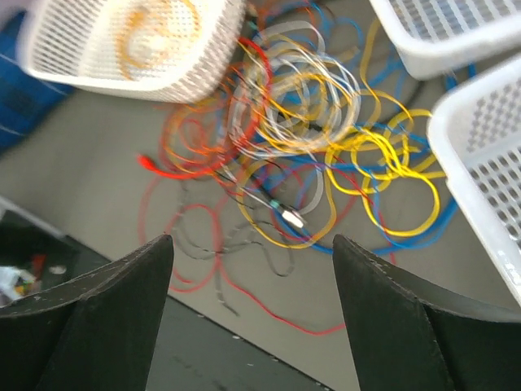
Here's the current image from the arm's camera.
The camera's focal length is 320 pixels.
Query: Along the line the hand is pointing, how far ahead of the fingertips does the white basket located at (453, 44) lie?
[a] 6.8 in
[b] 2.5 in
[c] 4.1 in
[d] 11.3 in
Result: a
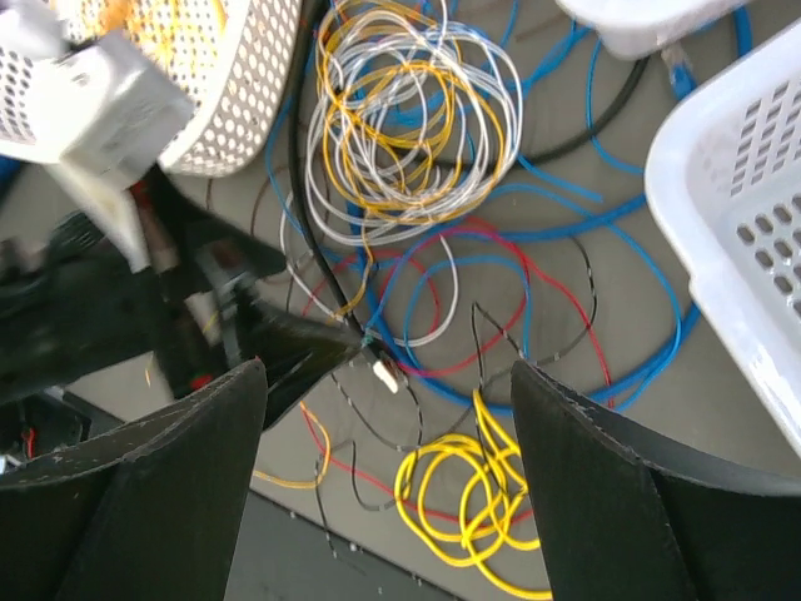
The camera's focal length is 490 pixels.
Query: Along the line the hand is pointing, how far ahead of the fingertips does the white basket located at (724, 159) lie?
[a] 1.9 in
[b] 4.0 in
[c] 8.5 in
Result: b
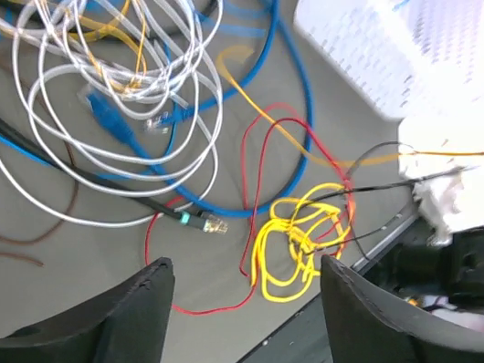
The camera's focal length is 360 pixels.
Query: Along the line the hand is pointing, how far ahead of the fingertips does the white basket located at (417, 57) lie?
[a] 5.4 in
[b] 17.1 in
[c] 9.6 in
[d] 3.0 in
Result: c
